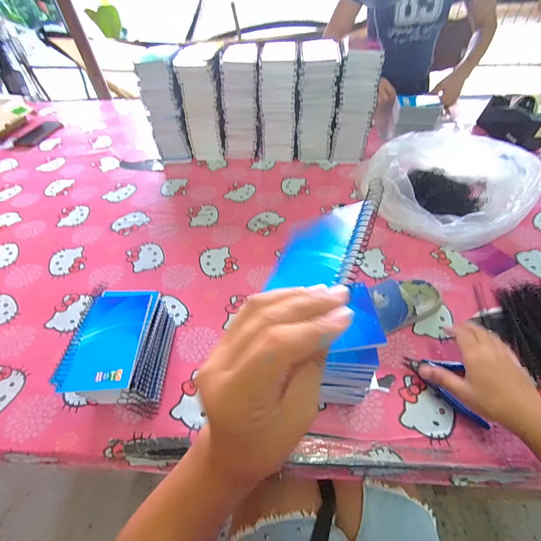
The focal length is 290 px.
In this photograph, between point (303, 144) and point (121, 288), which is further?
point (303, 144)

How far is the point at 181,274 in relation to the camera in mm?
580

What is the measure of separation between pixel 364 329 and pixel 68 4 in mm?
1700

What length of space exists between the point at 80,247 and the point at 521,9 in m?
2.15

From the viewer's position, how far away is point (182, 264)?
23.44 inches

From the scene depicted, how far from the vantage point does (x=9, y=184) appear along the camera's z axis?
81.1cm

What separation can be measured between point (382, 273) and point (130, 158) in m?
0.80

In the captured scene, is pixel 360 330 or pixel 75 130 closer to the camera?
pixel 360 330

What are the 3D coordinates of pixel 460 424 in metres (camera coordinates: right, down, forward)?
(0.255, 0.207, 0.384)

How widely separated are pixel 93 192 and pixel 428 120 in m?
1.02

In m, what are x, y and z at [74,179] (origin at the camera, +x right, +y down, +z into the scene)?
(-0.556, -0.260, 0.816)

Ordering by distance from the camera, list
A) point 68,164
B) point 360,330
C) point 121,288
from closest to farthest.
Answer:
1. point 360,330
2. point 121,288
3. point 68,164

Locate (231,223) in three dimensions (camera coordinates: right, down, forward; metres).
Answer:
(-0.091, -0.110, 0.673)

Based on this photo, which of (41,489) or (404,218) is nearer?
(404,218)

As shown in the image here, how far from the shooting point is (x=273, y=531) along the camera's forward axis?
17.06 inches

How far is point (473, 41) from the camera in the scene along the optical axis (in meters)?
1.07

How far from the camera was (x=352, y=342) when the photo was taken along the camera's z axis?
1.016ft

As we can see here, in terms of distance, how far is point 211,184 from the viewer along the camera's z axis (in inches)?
30.62

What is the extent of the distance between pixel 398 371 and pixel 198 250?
1.444 ft

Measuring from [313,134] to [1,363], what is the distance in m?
0.82

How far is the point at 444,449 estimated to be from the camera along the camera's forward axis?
369mm

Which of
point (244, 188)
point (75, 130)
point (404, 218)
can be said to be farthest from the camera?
point (75, 130)

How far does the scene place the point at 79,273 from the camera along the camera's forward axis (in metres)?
0.59
